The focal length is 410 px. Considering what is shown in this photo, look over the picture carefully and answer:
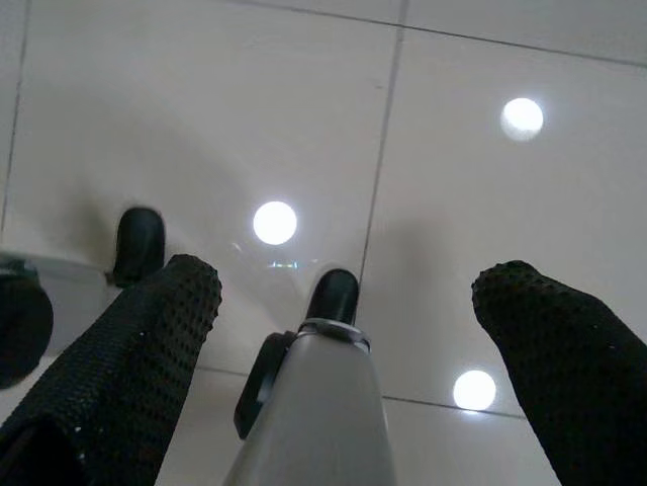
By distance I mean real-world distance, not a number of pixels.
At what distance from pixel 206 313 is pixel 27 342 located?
256 mm

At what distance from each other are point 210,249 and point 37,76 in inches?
13.20

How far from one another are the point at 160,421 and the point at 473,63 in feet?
2.004

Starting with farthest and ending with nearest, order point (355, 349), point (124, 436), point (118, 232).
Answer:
point (118, 232) > point (355, 349) > point (124, 436)

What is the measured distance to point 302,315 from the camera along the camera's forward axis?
1.885ft

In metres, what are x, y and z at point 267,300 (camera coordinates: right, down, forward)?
(-0.074, 0.086, 0.575)

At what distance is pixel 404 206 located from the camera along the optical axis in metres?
0.568

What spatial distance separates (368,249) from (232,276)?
7.70 inches

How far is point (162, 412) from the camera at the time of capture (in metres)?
0.071

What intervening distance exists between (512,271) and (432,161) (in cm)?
50.1

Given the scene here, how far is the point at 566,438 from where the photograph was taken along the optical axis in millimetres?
71

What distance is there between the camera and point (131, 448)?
62mm

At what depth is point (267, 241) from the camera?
569mm

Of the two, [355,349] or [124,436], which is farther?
[355,349]

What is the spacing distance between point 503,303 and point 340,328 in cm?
22.5

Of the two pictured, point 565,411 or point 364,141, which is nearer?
point 565,411

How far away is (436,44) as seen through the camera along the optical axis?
21.95 inches

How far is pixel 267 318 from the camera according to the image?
57.5 cm

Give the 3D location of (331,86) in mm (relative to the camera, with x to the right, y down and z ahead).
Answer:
(15, -211, 559)

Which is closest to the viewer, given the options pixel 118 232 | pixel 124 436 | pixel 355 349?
pixel 124 436

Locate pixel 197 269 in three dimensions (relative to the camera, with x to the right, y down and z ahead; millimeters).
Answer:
(-28, 7, 92)

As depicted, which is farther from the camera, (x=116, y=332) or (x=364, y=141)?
(x=364, y=141)

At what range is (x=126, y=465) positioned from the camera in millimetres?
62
